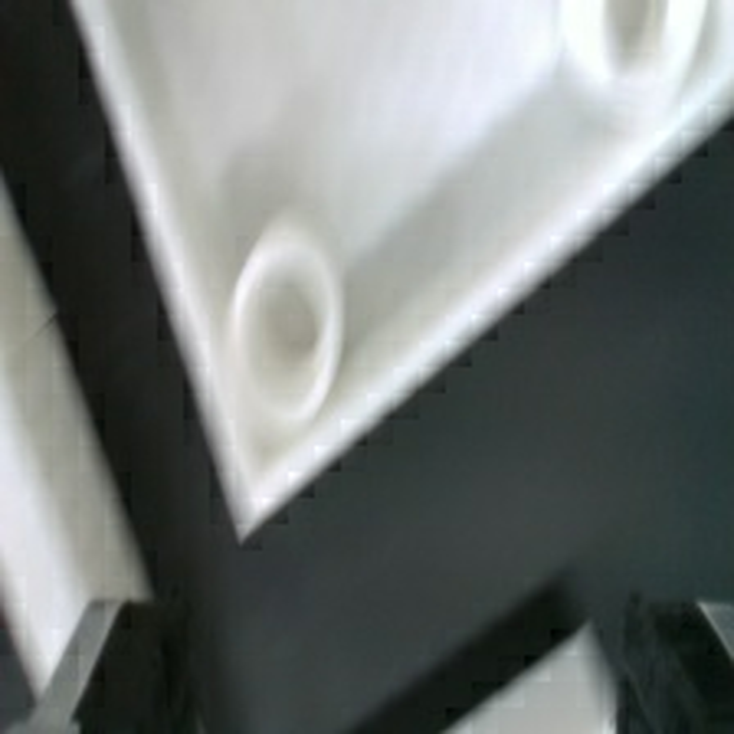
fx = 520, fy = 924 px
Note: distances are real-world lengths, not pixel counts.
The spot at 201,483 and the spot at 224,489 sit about 0.008 meters from each other.
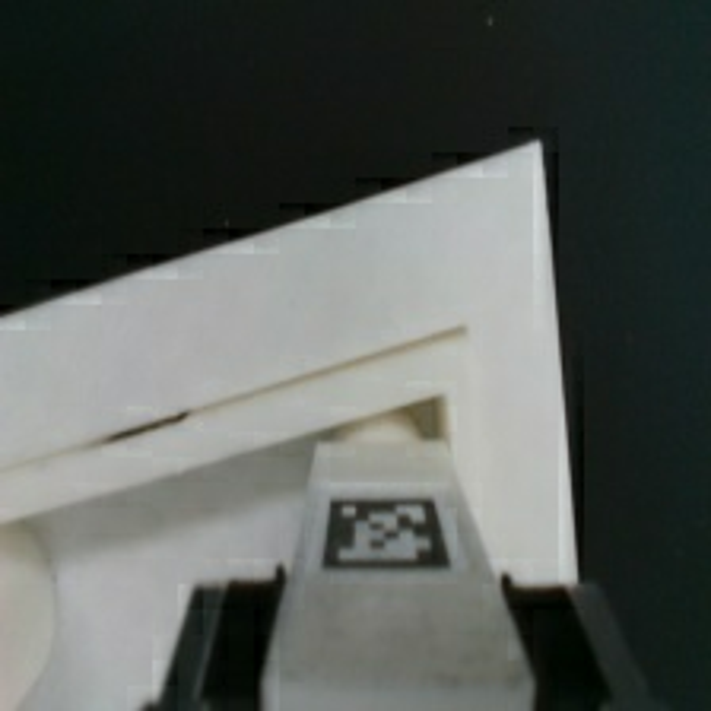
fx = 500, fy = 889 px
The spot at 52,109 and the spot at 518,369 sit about 0.132 meters from each other.
